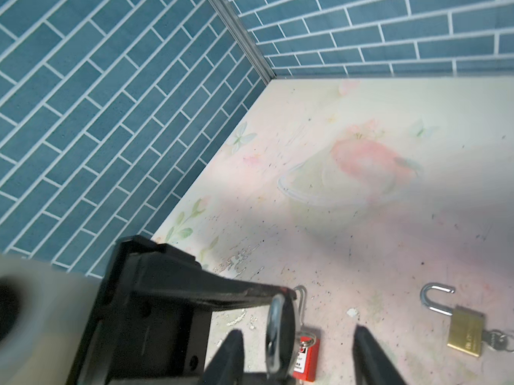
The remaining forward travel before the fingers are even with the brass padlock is 0.12 metres.
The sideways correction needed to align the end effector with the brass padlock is 0.18 metres right.
